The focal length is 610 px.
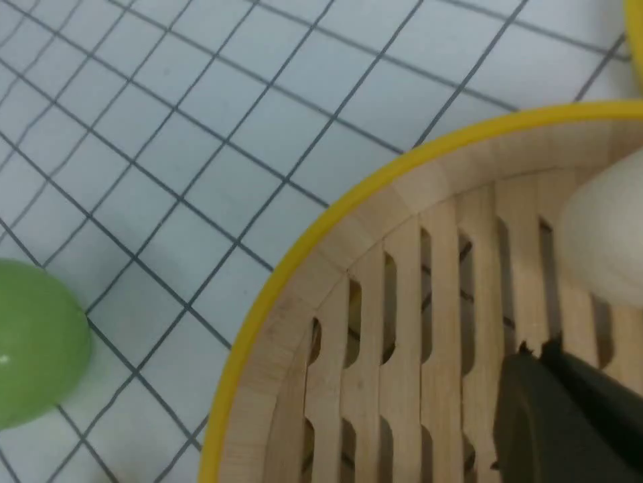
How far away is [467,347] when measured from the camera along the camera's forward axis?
0.218 metres

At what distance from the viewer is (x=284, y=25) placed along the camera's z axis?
34.5 centimetres

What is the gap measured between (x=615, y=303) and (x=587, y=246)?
2.4 cm

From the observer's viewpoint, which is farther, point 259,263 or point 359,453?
point 259,263

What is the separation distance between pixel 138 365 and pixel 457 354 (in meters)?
0.164

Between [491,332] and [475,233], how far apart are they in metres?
0.037

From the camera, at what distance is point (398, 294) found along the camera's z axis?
0.229m

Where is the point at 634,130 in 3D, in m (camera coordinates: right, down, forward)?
(0.097, -0.034, 0.194)

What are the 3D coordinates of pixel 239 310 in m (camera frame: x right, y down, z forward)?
(-0.039, 0.033, 0.286)

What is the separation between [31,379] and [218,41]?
0.216m

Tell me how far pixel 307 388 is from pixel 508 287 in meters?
0.082

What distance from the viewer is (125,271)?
0.327 meters

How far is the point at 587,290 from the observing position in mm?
203

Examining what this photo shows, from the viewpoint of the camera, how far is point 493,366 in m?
0.207

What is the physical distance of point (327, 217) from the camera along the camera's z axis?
207 mm

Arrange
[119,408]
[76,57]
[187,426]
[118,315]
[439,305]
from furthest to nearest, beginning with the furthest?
[76,57] → [118,315] → [119,408] → [187,426] → [439,305]

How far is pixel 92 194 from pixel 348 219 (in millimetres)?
214

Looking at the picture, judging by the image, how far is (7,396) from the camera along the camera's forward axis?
26.0 cm

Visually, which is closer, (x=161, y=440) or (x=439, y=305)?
(x=439, y=305)

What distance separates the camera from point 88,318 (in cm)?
32.4

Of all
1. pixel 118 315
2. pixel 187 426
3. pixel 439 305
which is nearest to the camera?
pixel 439 305

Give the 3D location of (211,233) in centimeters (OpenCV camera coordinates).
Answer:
(-5.6, -0.4, 31.1)

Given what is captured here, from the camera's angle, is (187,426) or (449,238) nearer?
(449,238)
